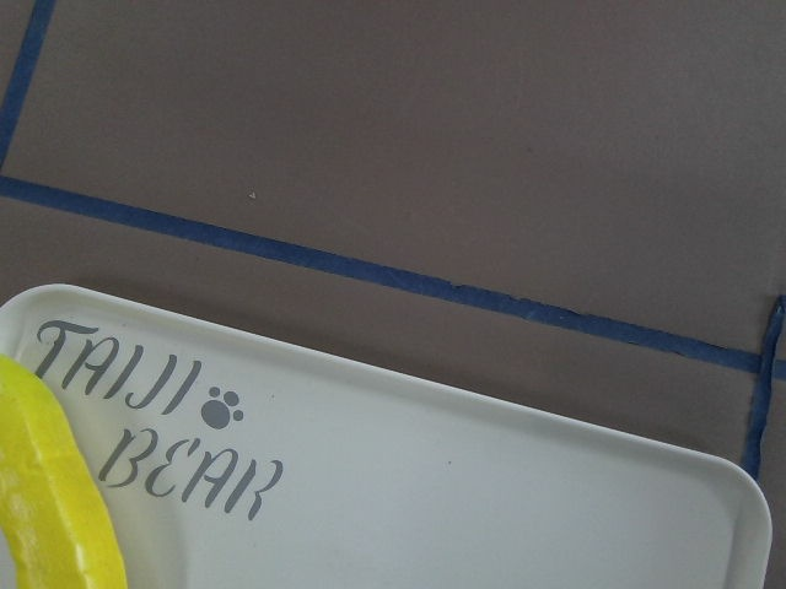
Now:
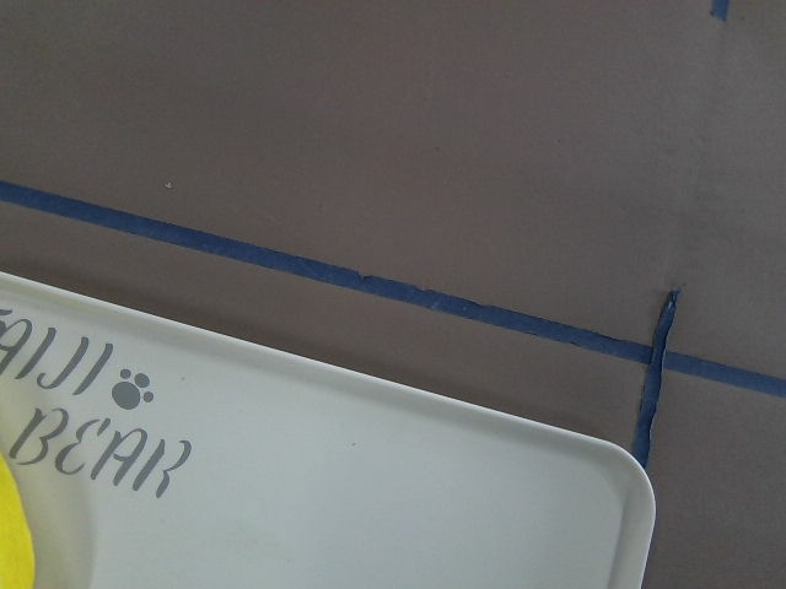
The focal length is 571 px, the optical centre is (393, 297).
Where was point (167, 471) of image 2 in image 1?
[259, 493]
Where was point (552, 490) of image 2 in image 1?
[659, 508]
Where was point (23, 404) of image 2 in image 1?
[112, 424]
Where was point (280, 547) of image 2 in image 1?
[378, 571]
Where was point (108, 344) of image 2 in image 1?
[196, 361]
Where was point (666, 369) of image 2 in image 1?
[775, 379]
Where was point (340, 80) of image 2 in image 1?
[425, 81]
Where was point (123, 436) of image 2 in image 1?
[213, 456]
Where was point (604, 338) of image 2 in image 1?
[709, 346]
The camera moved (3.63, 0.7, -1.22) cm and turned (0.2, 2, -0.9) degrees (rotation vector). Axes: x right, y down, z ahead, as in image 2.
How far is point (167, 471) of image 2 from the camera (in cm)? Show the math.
Same point in image 1: (259, 493)
Lens distortion: small
With the camera's turn undone = (259, 493) rotated by (-0.2, -2, 0.9) degrees = (234, 495)
Disparity in x = 234 − 167 = 67 px
Pixels from centre = 234 − 393 = -159 px
Depth = (focal length × move right − pixels from centre × move ahead) / disparity = (571 × 3.63 − (-159) × (-1.22)) / 67 = (2072.73 − 193.98) / 67 = 1878.75 / 67 = 28.0 cm
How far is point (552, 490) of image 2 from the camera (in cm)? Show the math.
Same point in image 1: (659, 508)
Lens distortion: small
With the camera's turn undone = (659, 508) rotated by (-0.2, -2, 0.9) degrees = (632, 511)
Disparity in x = 632 − 552 = 80 px
Pixels from centre = 632 − 393 = 239 px
Depth = (focal length × move right − pixels from centre × move ahead) / disparity = (571 × 3.63 − 239 × (-1.22)) / 80 = (2072.73 − (-291.58)) / 80 = 2364.31 / 80 = 29.6 cm
